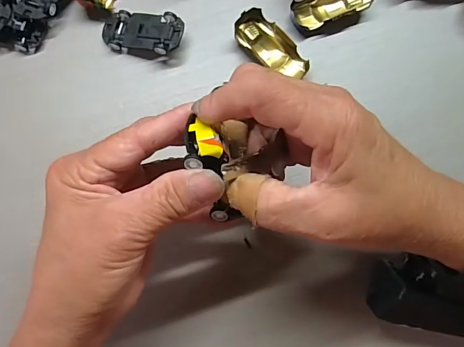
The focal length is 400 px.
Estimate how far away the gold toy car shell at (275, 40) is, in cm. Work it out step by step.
Opposite edges: (240, 16), (302, 78)
Real size ≈ 6.8 cm
Size in pixels = sqrt((302 - 240)^2 + (78 - 16)^2) = 88 px
Distance from the camera = focal length * real size / size in pixels = 400 * 6.8 / 88 = 30.9 cm
